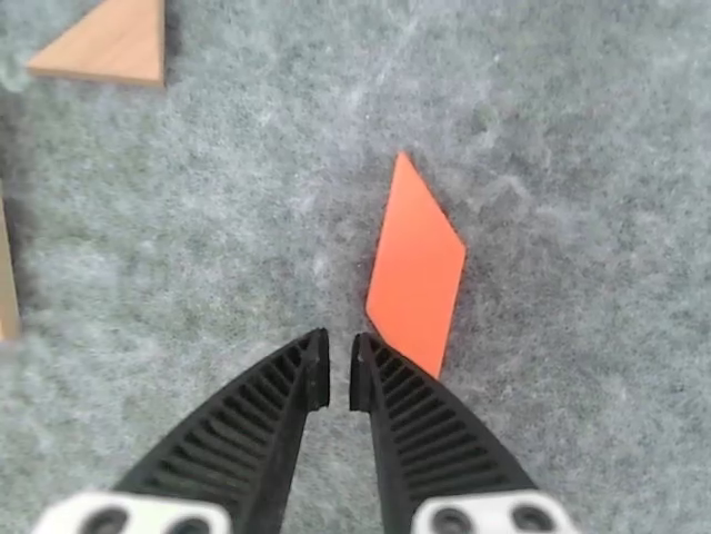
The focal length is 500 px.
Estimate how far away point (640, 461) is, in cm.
16.5
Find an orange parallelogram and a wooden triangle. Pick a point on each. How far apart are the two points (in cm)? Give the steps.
Orange parallelogram: pixel (417, 267), depth ≈ 14.7 cm
Wooden triangle: pixel (111, 45), depth ≈ 13.8 cm
Gap in the image plane ≈ 10.5 cm
Depth gap = 14.7 - 13.8 = 0.9 cm
Straight-line distance = √(gap in the image plane² + depth gap²) = √(10.5² + 0.9²) = 10.5 cm
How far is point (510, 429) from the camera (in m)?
0.160
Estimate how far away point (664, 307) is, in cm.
16.4
